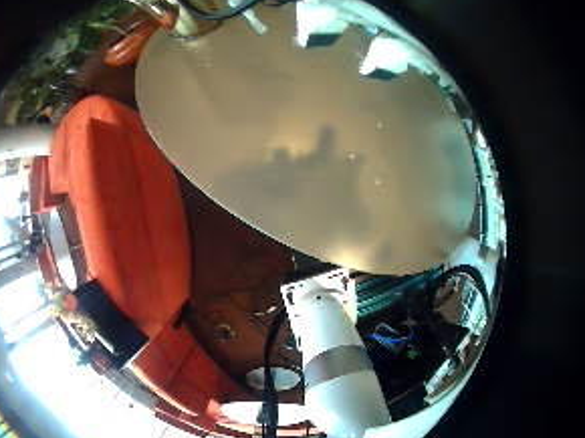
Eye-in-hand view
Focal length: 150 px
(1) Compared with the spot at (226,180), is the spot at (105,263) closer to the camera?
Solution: no
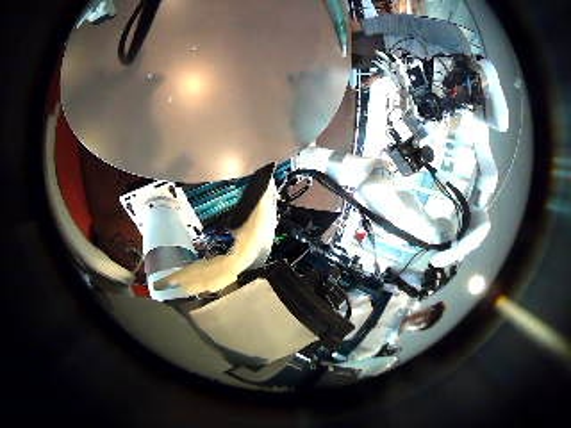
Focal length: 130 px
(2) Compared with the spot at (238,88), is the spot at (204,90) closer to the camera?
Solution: yes
